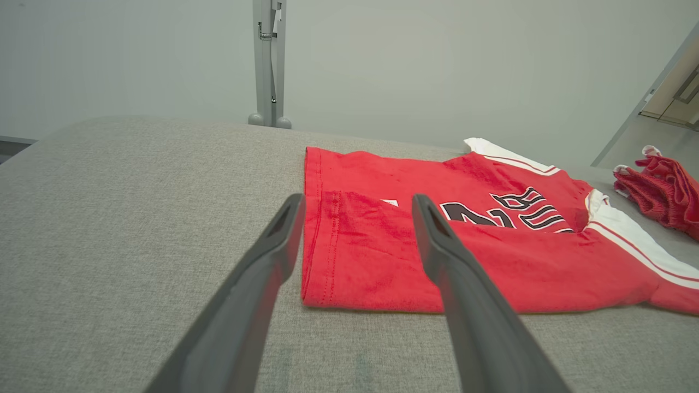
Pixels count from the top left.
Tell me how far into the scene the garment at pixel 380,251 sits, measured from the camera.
approx. 207 millimeters
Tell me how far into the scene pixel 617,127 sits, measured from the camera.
approx. 689 millimeters
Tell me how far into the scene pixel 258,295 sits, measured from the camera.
approx. 66 millimeters
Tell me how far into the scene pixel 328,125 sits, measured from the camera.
approx. 682 millimeters
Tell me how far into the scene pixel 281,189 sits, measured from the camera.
approx. 263 millimeters
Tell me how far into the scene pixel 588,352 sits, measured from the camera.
approx. 184 millimeters
